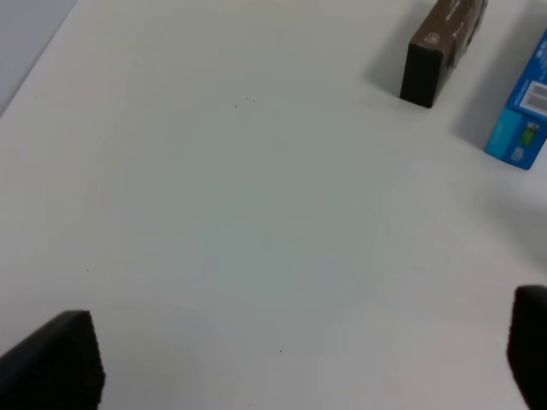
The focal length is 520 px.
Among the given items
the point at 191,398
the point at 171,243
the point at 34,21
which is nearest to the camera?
the point at 191,398

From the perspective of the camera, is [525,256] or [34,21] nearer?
[525,256]

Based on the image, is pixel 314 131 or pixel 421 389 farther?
pixel 314 131

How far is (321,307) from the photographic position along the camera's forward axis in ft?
1.326

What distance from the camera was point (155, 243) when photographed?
44.2 cm

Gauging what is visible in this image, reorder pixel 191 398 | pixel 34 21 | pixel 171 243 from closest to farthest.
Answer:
pixel 191 398 < pixel 171 243 < pixel 34 21

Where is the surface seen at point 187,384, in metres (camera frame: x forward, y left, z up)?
(0.371, 0.065, -0.126)

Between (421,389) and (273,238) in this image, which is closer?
(421,389)

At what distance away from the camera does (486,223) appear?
0.447 meters

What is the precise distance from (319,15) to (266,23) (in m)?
0.064

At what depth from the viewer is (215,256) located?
43.3cm

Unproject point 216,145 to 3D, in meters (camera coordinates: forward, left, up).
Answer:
(0.507, 0.061, 0.061)

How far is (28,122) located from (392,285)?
0.391 m

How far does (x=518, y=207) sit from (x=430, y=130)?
111 mm

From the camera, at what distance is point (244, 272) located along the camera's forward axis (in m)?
0.424

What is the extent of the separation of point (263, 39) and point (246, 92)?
9.0 centimetres

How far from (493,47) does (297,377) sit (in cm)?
42.7

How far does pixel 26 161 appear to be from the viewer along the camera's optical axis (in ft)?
1.638

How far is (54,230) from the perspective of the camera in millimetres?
452

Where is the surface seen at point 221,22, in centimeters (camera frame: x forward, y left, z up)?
(62.1, 6.8, 22.0)

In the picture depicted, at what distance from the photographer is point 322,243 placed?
0.438 m

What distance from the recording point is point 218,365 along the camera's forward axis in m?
0.379

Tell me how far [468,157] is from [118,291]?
1.100ft
